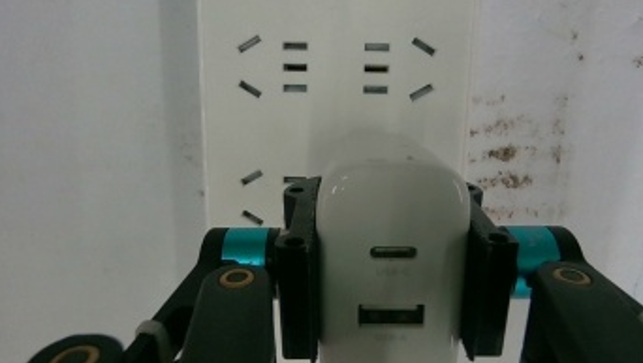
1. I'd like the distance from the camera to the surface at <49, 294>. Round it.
It's 18 centimeters away.
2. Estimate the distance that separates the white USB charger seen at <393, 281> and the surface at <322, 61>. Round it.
7 centimeters
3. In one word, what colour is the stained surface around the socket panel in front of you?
White
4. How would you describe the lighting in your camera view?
Dim and rather flat
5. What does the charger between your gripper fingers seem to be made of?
It seems to be made of smooth, glossy plastic.
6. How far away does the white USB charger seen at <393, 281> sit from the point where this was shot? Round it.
It's about 8 centimeters away.
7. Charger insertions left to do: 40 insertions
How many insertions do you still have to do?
40 insertions
